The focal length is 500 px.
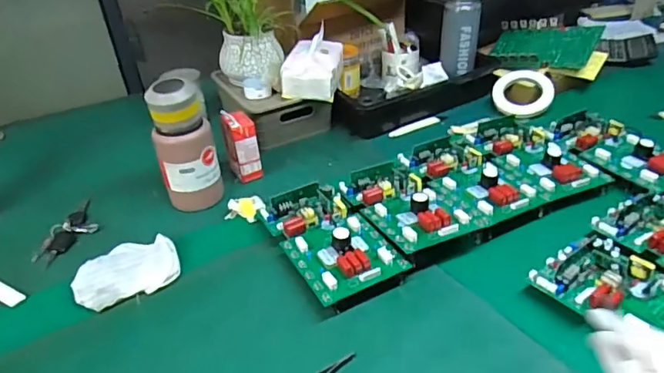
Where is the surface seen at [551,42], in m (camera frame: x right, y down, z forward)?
(0.474, -0.309, 1.068)

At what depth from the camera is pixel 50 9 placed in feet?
5.099

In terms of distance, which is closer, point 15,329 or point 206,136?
point 15,329

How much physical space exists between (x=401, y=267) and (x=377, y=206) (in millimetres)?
124

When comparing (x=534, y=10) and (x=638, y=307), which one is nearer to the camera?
(x=638, y=307)

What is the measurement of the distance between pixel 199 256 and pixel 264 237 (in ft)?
0.315

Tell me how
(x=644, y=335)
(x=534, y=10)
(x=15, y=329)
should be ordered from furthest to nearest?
1. (x=534, y=10)
2. (x=15, y=329)
3. (x=644, y=335)

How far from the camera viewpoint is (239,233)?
0.746 meters

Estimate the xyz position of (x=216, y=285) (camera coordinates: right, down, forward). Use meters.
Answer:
(-0.153, 0.131, 0.654)

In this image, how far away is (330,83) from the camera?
89.5 centimetres

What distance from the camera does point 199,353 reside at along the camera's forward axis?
1.802ft

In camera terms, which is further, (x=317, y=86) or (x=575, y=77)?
(x=575, y=77)

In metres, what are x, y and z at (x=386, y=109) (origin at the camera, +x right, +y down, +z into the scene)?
(0.107, -0.152, 0.974)

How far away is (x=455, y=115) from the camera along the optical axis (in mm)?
1008

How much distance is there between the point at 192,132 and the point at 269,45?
0.280 metres

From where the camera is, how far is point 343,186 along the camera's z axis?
2.608 ft

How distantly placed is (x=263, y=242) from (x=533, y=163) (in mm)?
445

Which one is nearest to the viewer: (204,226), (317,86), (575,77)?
(204,226)

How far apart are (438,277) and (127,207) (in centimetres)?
51.2

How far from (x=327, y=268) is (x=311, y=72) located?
1.298 ft

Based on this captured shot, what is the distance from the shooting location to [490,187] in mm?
716

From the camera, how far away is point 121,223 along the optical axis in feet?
2.582

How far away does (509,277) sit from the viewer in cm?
64.2
